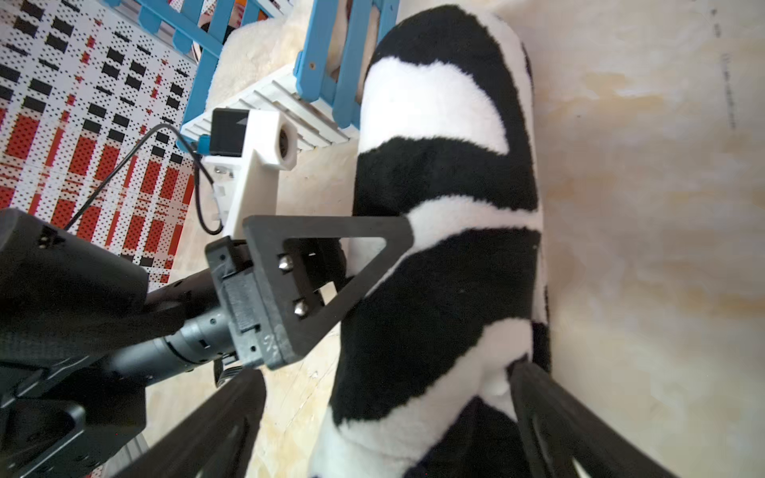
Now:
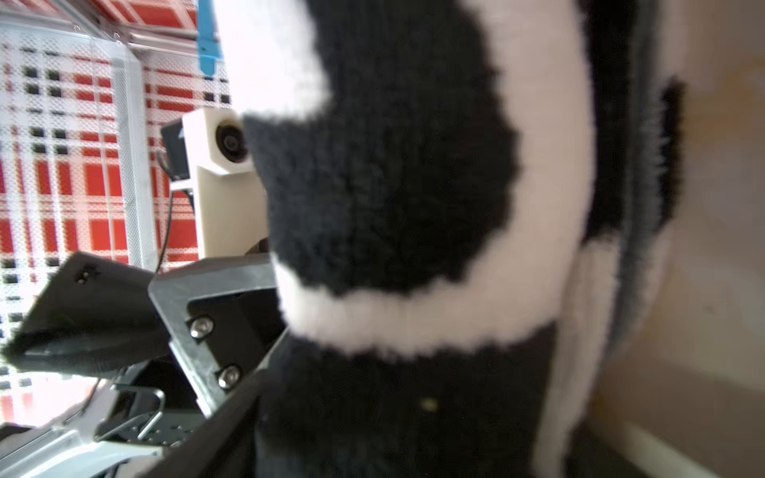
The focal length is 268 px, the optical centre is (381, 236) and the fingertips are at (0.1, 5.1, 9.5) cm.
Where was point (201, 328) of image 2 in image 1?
[289, 262]
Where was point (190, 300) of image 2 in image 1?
[287, 238]
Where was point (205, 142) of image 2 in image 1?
[273, 136]
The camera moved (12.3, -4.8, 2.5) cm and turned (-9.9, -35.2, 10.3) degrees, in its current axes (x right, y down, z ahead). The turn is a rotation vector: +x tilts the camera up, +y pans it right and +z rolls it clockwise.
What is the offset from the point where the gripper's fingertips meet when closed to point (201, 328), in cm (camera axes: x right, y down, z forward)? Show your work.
Match in image 1: (289, 262)
Lens distortion: small
With the camera's turn undone = (289, 262) rotated by (9.9, 35.2, -10.3) degrees = (460, 215)
Parallax in x = 460 - 201 = 259 px
Pixels from centre = 460 - 381 = 79 px
Depth = (focal length × move right - pixels from centre × move ahead) / parallax = (268 × 12.3 - 79 × 2.5) / 259 = (3296.4 - 197.5) / 259 = 3098.9 / 259 = 12.0 cm
Right of the camera ≈ -8.1 cm
Down from the camera ≈ 3.8 cm
From the fingertips = (right, down, depth) - fingertips = (-8.1, 3.8, 12.0) - (0.1, 5.1, 9.5) = (-8.2, -1.3, 2.5) cm
If I closed now, would that point be between the fingertips? no
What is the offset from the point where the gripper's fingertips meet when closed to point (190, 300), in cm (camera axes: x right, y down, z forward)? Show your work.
Match in image 1: (287, 238)
Lens distortion: small
With the camera's turn undone = (287, 238) rotated by (9.9, 35.2, -10.3) degrees = (454, 192)
Parallax in x = 454 - 190 = 264 px
Pixels from centre = 454 - 381 = 73 px
Depth = (focal length × move right - pixels from centre × move ahead) / parallax = (268 × 12.3 - 73 × 2.5) / 264 = (3296.4 - 182.5) / 264 = 3113.9 / 264 = 11.8 cm
Right of the camera ≈ -8.5 cm
Down from the camera ≈ 2.6 cm
From the fingertips = (right, down, depth) - fingertips = (-8.5, 2.6, 11.8) - (0.1, 5.1, 9.5) = (-8.6, -2.5, 2.3) cm
If I closed now, would that point be between the fingertips? no
